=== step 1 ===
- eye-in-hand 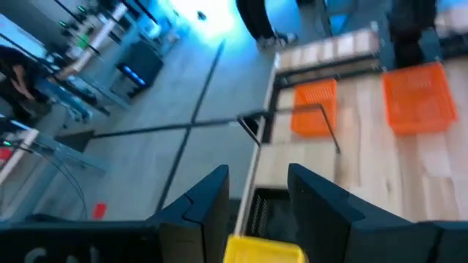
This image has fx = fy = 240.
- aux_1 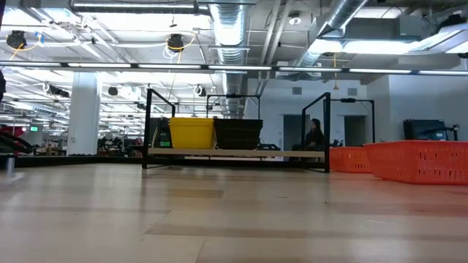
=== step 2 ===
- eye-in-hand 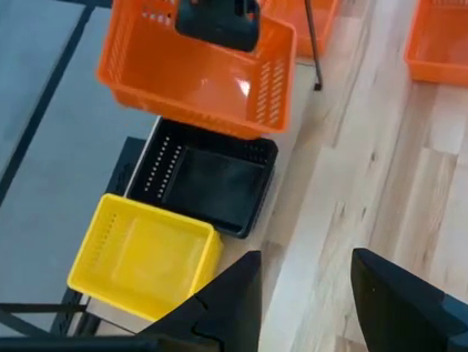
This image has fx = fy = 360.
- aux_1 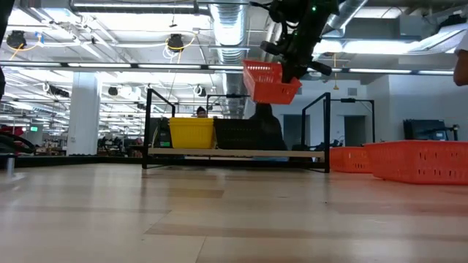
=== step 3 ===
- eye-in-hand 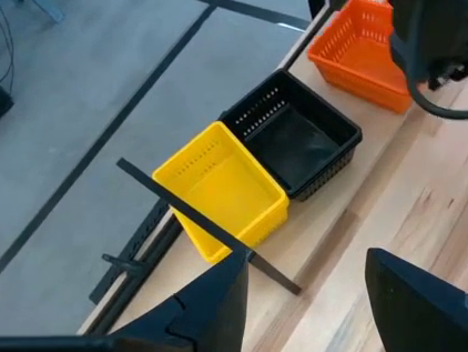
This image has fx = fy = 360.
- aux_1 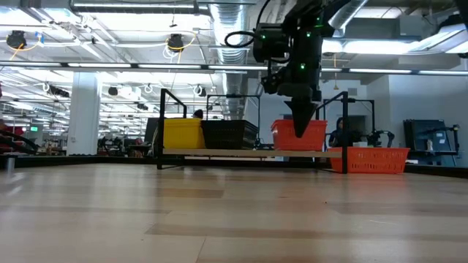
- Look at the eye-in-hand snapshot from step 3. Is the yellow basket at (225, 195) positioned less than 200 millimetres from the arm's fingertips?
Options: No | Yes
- No
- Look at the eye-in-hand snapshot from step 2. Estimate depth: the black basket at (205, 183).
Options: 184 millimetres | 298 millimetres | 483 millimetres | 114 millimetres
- 483 millimetres
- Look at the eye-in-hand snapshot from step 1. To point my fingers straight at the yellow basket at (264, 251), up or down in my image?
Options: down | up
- down
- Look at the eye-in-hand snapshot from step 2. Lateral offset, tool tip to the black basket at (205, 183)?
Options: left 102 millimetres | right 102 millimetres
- left 102 millimetres
